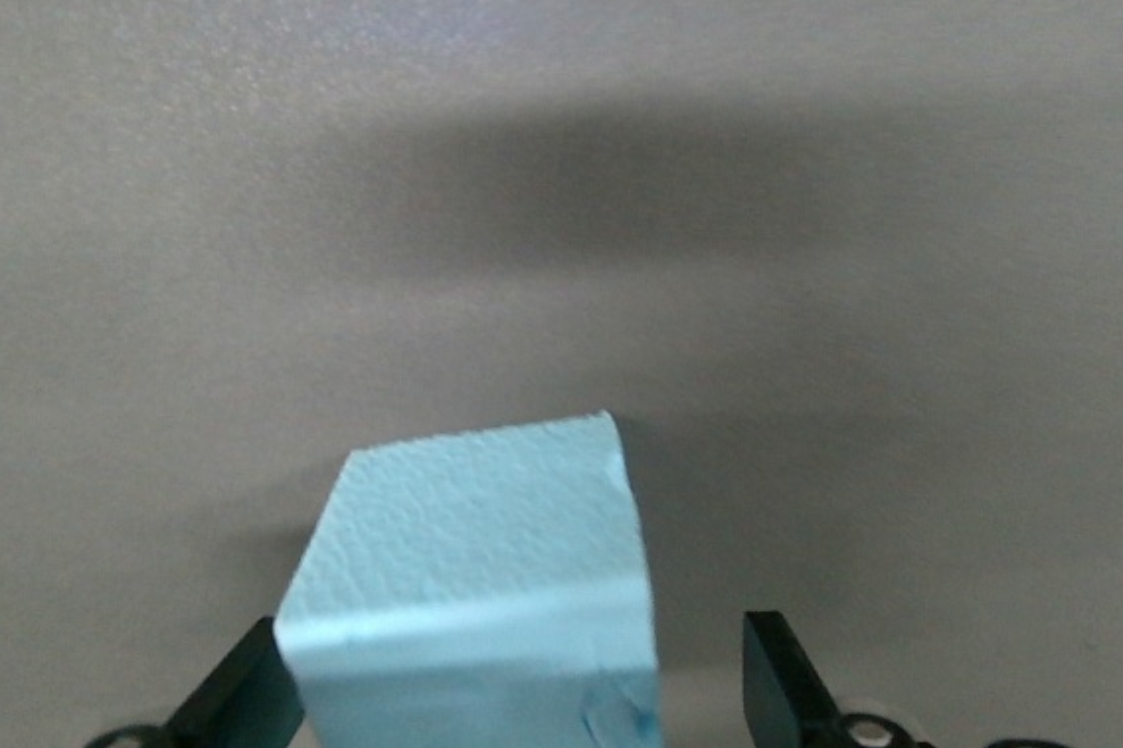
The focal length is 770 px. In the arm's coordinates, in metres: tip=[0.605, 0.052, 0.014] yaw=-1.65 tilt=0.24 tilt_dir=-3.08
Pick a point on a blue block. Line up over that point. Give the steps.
Blue block: pixel (469, 642)
Going straight down, the gripper lands at: (527, 605)
Error right in the picture: about -0.005 m
Error up in the picture: about 0.040 m, after correcting for the viewing angle (in raw pixels, the point is below the landing spot)
Picture right, in the arm's axes = (cos(yaw), sin(yaw)) = (cos(-1.65), sin(-1.65)) = (-0.079, -0.997)
Picture up, in the arm's axes = (-sin(yaw), cos(yaw)) = (0.997, -0.079)
Move = error right * picture right + error up * picture up = -0.005 * (-0.079, -0.997) + 0.040 * (0.997, -0.079) = (0.040, 0.002) m
Goal = tip + move = (0.605, 0.052) + (0.040, 0.002) = (0.645, 0.054) m
Length of the move = sqrt(0.040^2 + 0.002^2) = 0.040 m
Lined up before the move (within 0.02 m)? 0.040 >= 0.02, so no
